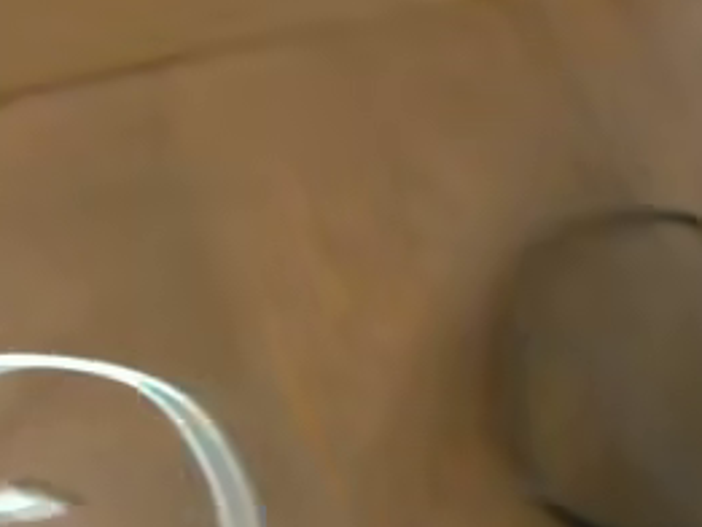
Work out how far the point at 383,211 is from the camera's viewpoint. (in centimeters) 44.2 centimeters
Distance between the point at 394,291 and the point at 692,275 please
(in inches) 6.7 inches
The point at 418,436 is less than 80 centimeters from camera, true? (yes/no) yes
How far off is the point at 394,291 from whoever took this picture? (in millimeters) 429 millimeters
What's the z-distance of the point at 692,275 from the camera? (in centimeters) 48.2 centimeters
